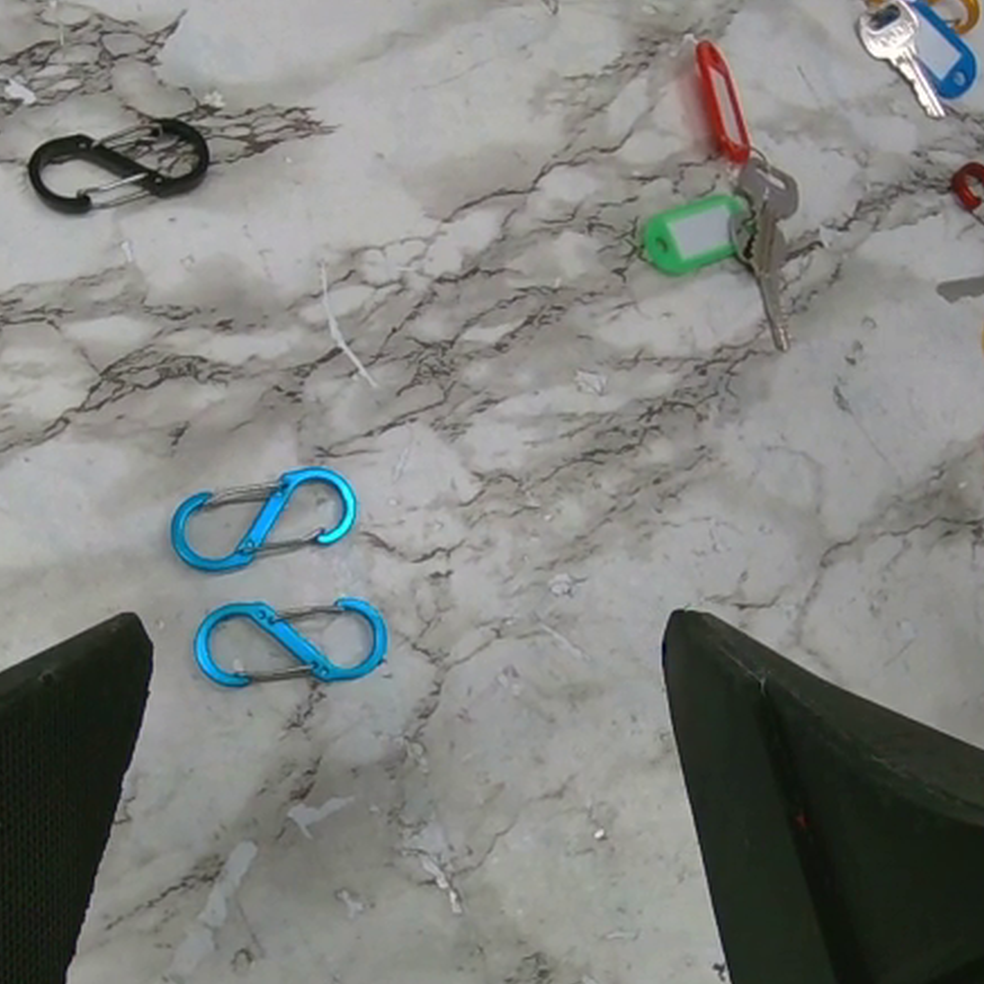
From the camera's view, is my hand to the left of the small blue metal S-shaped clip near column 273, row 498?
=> No.
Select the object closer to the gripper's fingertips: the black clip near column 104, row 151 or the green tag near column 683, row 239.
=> The black clip.
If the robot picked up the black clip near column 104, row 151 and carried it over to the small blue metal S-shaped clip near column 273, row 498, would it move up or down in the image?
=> Down.
